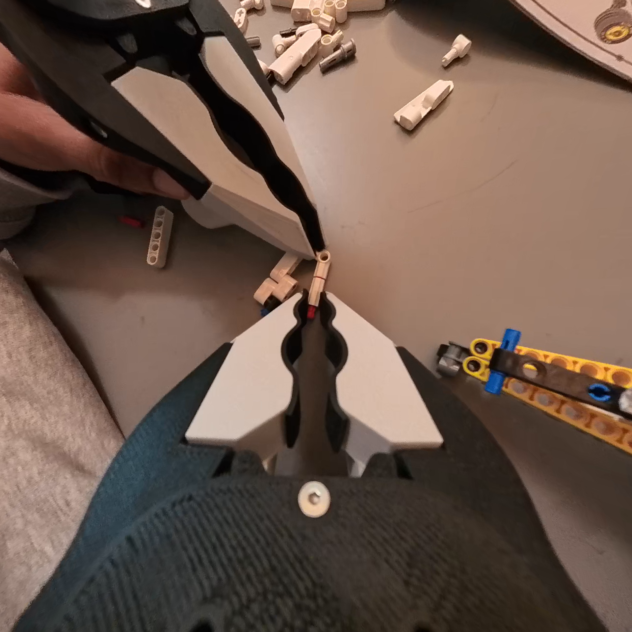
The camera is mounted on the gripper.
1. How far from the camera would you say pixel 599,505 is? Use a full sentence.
Seen from the camera, pixel 599,505 lies at a depth of 123 mm.
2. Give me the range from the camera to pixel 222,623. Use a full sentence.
From the lens, pixel 222,623 is about 37 mm away.
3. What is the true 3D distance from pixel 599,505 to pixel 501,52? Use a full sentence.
The direct distance between pixel 599,505 and pixel 501,52 works out to 248 mm.
